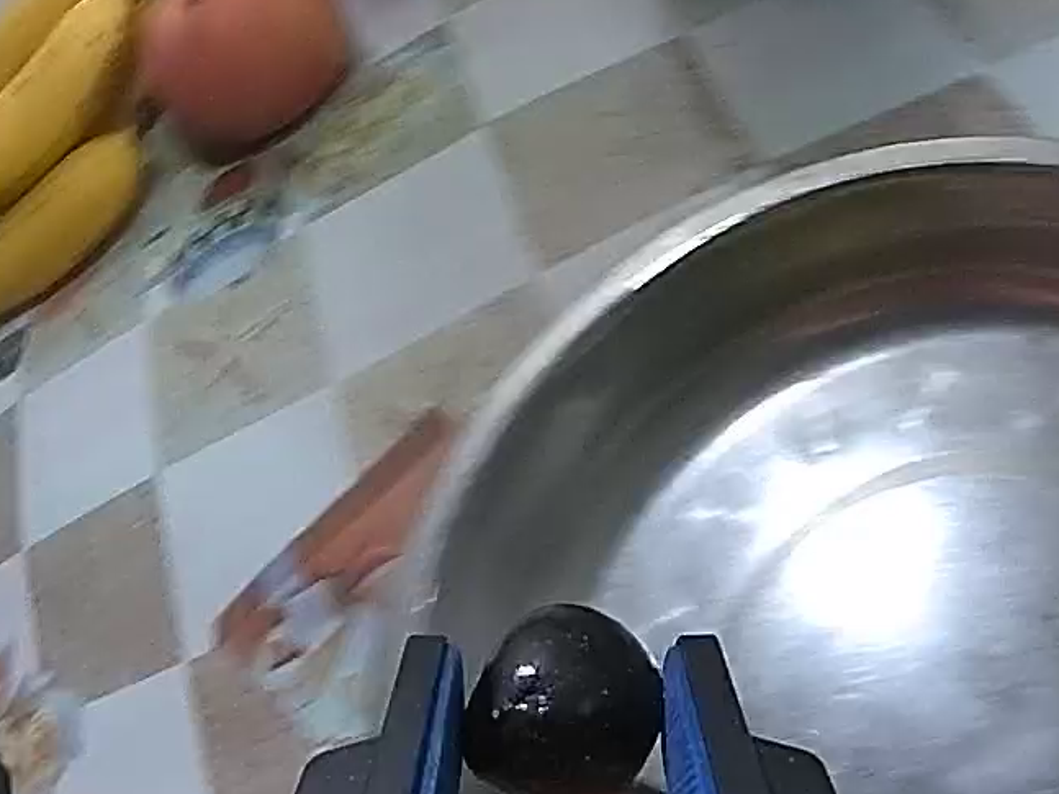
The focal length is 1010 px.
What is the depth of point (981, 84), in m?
0.241
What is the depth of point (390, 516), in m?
0.260
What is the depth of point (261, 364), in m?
0.300
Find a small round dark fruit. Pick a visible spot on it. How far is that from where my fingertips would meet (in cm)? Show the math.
Where the fingertips would meet: pixel (557, 685), depth ≈ 12.9 cm
Small round dark fruit: pixel (568, 698), depth ≈ 11.3 cm
Ahead = object depth - fingertip depth = 11.3 - 12.9 = -1.6 cm
Right of the fingertips ≈ 0.1 cm
Down from the fingertips ≈ -0.3 cm
Distance = √(ahead² + right² + down²) = √((-1.6)² + 0.1² + (-0.3)²) = 1.6 cm
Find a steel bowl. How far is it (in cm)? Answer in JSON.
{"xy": [1049, 491], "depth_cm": 19.7}
